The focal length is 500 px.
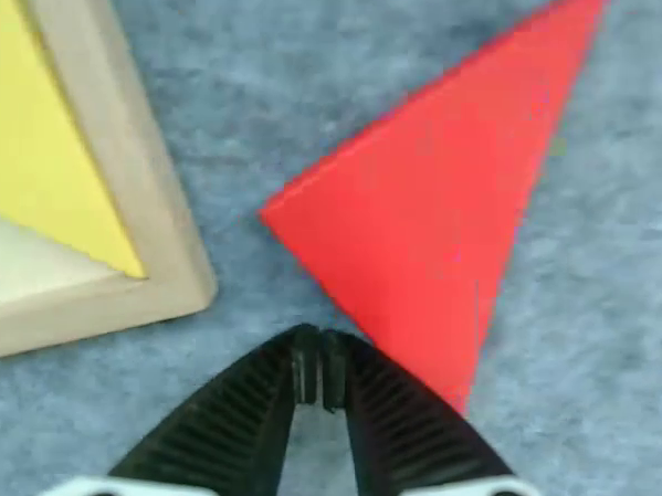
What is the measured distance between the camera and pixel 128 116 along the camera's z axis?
0.292ft

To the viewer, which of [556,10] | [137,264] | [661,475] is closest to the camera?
[556,10]

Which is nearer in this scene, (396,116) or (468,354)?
(396,116)

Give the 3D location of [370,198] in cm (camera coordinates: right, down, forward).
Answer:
(0.8, -0.9, 9.4)

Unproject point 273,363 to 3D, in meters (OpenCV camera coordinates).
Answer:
(-0.012, 0.024, 0.106)

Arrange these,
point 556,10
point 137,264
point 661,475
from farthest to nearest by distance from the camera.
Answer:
point 661,475
point 137,264
point 556,10

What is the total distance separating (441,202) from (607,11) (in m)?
0.042

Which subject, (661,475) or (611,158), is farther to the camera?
(661,475)

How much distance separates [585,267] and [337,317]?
0.180ft

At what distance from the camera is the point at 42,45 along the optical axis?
0.084 m

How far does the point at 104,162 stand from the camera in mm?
92

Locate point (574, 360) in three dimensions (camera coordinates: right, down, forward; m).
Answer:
(0.057, 0.027, 0.116)

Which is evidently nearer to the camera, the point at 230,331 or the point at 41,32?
the point at 41,32

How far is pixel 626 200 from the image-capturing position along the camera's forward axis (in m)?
0.098

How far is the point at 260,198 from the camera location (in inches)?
4.05

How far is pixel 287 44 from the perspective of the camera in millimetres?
89

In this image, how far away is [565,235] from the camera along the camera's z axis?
103 millimetres

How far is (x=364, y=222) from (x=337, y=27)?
0.035 metres

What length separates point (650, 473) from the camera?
0.131m

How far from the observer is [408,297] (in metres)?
0.104

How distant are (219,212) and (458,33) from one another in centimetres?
5.8

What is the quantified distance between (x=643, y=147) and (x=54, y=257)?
0.398ft

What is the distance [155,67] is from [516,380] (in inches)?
4.11
